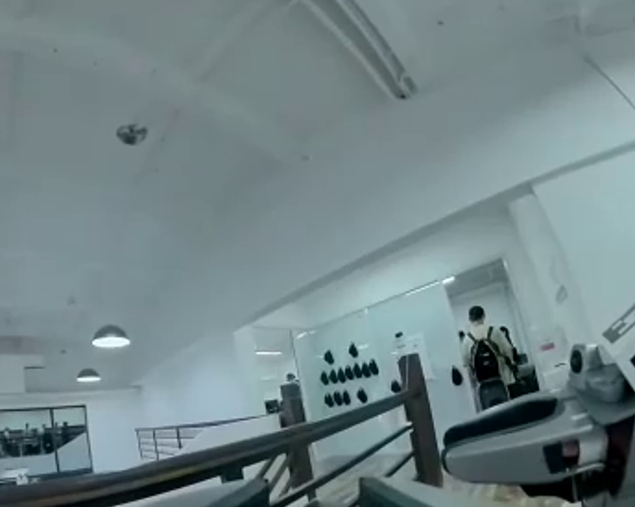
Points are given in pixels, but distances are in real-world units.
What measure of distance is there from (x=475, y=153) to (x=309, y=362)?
12.881 feet

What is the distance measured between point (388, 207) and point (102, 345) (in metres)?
3.763

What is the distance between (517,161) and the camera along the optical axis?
180.4 centimetres

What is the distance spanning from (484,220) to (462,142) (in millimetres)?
1840

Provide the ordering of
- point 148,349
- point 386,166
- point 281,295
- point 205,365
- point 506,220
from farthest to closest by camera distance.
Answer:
point 148,349 > point 205,365 > point 506,220 > point 281,295 > point 386,166

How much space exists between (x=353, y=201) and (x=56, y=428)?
6.792 metres

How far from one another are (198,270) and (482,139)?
3.517 meters

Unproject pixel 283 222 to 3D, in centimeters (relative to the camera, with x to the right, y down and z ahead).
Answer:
(-35.2, -33.2, 298.3)

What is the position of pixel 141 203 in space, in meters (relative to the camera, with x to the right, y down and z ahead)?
(-1.933, -0.650, 2.911)

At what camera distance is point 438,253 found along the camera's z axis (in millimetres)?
3790

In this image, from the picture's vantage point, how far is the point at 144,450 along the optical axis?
4.078 metres

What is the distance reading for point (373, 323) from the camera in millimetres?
4167

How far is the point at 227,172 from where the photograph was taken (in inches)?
120.00

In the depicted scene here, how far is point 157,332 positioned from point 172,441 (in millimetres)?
2008

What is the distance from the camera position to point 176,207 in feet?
10.353

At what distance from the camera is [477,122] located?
205.9cm

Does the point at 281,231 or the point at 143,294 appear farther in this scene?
the point at 143,294

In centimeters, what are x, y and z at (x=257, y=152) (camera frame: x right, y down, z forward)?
(-60.3, -106.5, 293.5)

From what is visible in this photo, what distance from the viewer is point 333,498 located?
78.73 inches

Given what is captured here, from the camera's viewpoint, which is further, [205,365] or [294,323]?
[294,323]

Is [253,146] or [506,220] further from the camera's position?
[506,220]

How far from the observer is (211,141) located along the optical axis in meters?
2.656

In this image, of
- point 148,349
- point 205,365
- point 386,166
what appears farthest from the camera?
point 148,349
